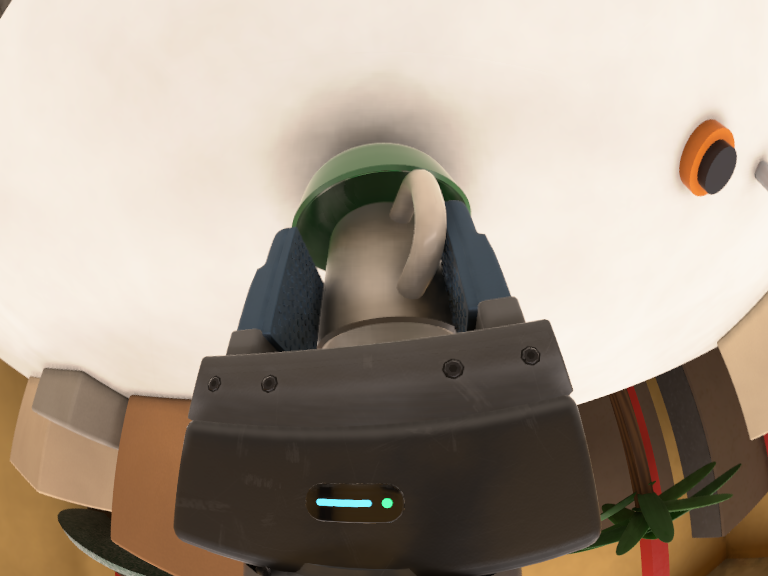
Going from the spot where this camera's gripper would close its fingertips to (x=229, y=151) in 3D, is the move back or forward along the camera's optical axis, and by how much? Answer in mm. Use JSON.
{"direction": "forward", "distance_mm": 31}

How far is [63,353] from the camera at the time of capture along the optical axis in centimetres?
40.2

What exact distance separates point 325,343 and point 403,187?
0.07 metres

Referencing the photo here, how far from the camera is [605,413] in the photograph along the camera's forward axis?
7.312 feet

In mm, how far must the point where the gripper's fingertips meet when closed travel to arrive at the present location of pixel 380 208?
31

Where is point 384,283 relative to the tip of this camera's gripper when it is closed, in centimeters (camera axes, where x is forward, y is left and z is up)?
(-1.1, -0.4, -1.6)

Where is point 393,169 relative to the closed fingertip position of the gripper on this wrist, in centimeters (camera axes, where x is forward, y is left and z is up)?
(-0.9, -0.8, 3.3)

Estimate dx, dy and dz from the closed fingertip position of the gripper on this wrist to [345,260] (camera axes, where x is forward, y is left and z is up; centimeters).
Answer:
(0.6, 1.3, -0.5)

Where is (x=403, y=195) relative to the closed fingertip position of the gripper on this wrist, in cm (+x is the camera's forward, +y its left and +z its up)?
(-0.2, -1.3, 2.3)

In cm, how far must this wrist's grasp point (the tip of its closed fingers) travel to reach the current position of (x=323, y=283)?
3.3

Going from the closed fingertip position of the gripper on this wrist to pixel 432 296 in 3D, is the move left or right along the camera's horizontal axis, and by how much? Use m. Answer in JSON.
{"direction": "right", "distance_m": 0.024}

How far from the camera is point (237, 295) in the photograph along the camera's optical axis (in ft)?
0.90

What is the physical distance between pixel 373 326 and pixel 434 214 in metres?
0.10

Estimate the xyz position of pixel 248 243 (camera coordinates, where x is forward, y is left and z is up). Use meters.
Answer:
(0.224, 0.109, 0.036)

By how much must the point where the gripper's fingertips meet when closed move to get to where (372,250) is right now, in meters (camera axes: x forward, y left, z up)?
(0.002, 0.001, -0.001)

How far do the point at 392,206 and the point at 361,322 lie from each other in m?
0.06

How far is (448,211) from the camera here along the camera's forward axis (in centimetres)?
10.7

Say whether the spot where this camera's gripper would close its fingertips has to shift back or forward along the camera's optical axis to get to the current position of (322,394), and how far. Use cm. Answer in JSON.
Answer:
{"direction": "back", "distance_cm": 6.7}

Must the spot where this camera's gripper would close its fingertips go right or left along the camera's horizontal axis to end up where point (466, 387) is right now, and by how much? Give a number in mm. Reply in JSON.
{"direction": "right", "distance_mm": 21}

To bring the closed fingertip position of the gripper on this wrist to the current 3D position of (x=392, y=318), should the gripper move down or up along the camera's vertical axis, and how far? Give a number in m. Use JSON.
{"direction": "down", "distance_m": 0.029}
